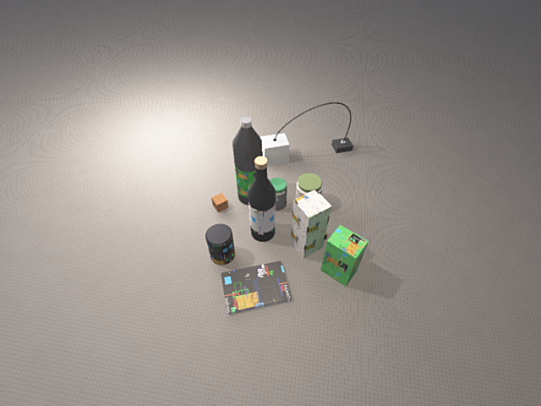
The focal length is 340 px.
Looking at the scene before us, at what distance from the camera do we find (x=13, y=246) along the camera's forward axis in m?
1.03

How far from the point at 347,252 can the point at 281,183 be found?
324 mm

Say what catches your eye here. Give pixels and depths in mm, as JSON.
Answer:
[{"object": "bottle", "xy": [262, 204], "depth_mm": 900}, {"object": "can", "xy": [221, 244], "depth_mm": 902}, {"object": "book", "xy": [254, 287], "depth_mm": 926}]

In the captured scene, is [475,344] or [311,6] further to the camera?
[311,6]

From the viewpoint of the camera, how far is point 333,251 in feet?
2.85

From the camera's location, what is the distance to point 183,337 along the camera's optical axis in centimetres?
84.9

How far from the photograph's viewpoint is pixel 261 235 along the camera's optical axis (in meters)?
1.01

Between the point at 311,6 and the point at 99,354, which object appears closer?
the point at 99,354

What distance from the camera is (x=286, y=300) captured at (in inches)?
35.84

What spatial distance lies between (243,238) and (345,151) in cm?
54.9

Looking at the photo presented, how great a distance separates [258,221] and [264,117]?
64.9 cm

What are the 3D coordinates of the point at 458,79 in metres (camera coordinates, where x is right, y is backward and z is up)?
(0.919, -1.652, 0.601)

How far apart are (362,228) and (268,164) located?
0.41 metres

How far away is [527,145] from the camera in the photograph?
1334mm

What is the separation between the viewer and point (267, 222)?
38.08 inches

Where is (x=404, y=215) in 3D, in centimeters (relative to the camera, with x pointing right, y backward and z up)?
(43.8, -110.5, -4.0)

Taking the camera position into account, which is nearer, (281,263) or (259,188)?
(259,188)

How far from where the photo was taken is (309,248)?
3.196 ft
